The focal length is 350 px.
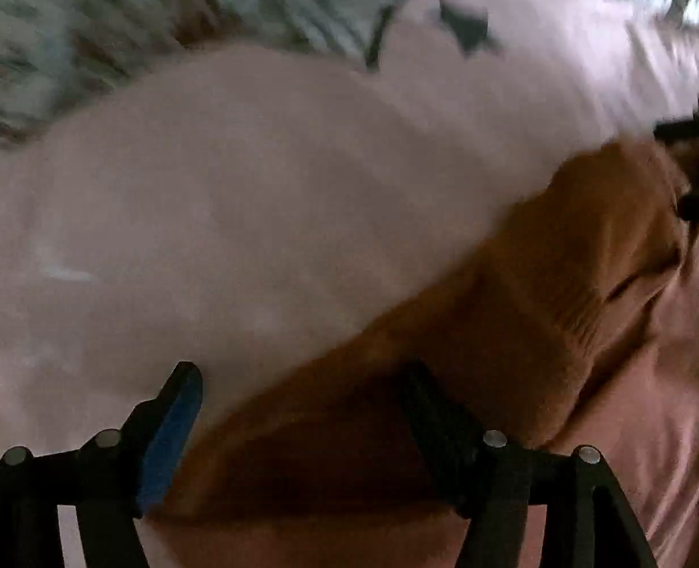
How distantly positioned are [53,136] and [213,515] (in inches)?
7.18

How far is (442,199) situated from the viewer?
0.133 m

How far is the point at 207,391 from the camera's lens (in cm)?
11.4

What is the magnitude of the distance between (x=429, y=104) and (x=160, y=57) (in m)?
0.128

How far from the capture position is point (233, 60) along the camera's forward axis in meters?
0.127

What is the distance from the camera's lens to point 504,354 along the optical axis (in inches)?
4.06

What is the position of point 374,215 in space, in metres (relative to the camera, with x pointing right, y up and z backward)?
(0.010, 0.025, -0.128)

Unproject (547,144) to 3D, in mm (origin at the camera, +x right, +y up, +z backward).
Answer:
(101, 67, -145)

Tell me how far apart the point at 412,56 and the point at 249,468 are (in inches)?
7.27

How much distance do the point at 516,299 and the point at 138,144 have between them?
0.508 feet

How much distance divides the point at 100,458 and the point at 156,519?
0.069 m

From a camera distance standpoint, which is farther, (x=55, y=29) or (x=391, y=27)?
(x=391, y=27)

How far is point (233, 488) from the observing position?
0.103 m

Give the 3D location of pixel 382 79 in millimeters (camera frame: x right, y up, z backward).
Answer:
(17, 88, -134)

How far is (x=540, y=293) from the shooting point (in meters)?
0.104

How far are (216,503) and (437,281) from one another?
115mm

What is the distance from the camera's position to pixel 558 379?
3.70 inches

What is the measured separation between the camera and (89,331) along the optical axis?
0.108 metres

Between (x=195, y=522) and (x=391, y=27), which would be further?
(x=391, y=27)

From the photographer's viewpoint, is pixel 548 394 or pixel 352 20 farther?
pixel 352 20

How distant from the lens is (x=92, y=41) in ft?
0.342
